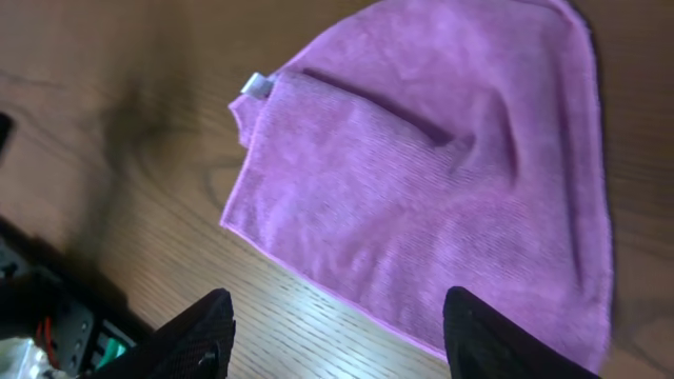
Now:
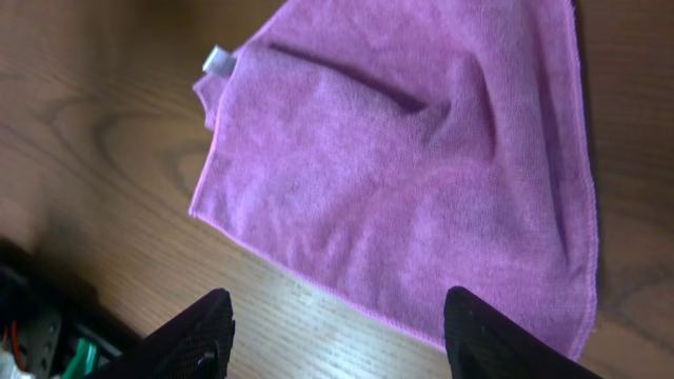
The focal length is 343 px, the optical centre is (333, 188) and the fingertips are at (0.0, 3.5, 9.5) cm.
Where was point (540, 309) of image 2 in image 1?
[554, 334]
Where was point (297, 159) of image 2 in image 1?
[327, 179]
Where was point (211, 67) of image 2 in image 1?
[249, 90]
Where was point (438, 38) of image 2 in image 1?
[466, 75]
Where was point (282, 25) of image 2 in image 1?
[317, 54]
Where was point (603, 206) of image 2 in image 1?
[618, 241]
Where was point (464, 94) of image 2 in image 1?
[489, 129]
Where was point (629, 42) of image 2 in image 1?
[645, 90]
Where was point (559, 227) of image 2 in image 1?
[575, 258]
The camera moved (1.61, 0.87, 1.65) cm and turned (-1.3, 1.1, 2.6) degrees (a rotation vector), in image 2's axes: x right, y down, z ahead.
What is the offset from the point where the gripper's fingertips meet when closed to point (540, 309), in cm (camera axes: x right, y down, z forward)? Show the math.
Match in image 1: (554, 334)
Lens distortion: small
With the camera's turn undone = (554, 334) rotated by (1.3, -1.1, -2.6) degrees = (549, 313)
Parallax in x = 549 - 540 = 9 px, too small to triangulate
Estimated depth ~ 19.1 cm
Right of the camera ~ 11.6 cm
Down from the camera ~ 6.9 cm
From the fingertips = (right, down, depth) - fingertips = (11.6, 6.9, 19.1) - (0.0, 3.5, 9.5) = (11.6, 3.4, 9.6) cm
Would the fingertips close on that exact spot? no
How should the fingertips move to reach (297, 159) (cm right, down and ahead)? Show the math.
Match in image 1: (327, 179)
Lens distortion: small
With the camera's turn undone = (327, 179) rotated by (1.3, -1.1, -2.6) degrees = (320, 172)
Parallax in x = 320 - 297 = 23 px
Pixels from centre = 320 - 333 = -13 px
Depth = (focal length * move right - pixels from centre * move ahead) / parallax = (343 * 1.61 - (-13) * 1.65) / 23 = (552.23 - (-21.45)) / 23 = 573.68 / 23 = 24.9 cm
Right of the camera = (x - centre x) * depth / focal length = (297 - 333) * 24.9 / 343 = -2.6 cm
Down from the camera = (y - centre y) * depth / focal length = (159 - 188) * 24.9 / 343 = -2.1 cm
From the fingertips = (right, down, depth) - fingertips = (-2.6, -2.1, 24.9) - (0.0, 3.5, 9.5) = (-2.6, -5.6, 15.4) cm
Would the fingertips close on that exact spot? no
